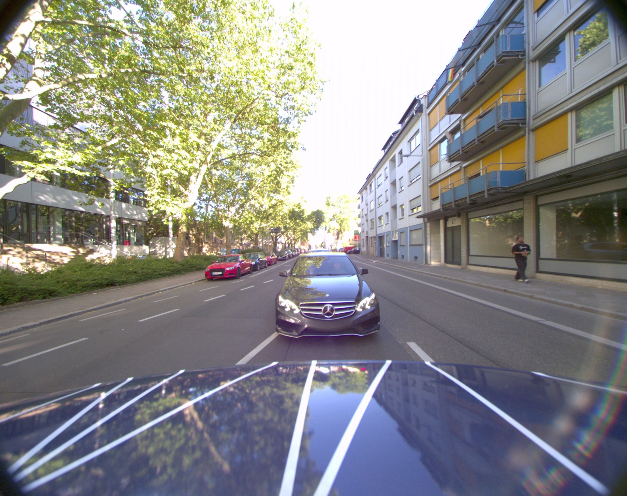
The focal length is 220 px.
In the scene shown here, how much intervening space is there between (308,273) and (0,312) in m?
8.64

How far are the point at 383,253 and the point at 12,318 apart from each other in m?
30.4

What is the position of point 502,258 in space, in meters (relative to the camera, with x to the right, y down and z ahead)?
(8.92, 0.40, 10.48)

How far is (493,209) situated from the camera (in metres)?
10.9

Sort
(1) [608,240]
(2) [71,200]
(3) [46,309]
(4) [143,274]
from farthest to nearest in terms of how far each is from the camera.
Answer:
1. (2) [71,200]
2. (1) [608,240]
3. (4) [143,274]
4. (3) [46,309]

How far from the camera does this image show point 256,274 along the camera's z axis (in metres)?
15.4

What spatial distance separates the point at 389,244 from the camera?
90.0 ft

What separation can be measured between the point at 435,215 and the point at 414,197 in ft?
18.1

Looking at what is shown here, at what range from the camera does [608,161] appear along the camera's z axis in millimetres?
5815

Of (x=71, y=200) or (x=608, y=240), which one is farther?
(x=71, y=200)

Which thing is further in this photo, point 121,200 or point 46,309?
point 121,200

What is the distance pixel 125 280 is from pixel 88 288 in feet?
5.88

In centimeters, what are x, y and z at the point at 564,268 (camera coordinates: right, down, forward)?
(891, 63, 785)

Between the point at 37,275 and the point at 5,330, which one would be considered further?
the point at 37,275

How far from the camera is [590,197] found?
708 centimetres

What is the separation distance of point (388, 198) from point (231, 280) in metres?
21.7

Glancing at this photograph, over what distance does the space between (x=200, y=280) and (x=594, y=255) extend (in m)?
22.9

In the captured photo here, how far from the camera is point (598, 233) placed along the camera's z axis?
1268 cm

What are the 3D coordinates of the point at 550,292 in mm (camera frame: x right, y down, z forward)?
(7606, 1366, 7097)

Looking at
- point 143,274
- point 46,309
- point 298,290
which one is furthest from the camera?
point 143,274

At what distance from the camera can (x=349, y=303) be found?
349cm

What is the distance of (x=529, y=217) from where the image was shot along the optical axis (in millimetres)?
8999

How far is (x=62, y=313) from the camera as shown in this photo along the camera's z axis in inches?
251
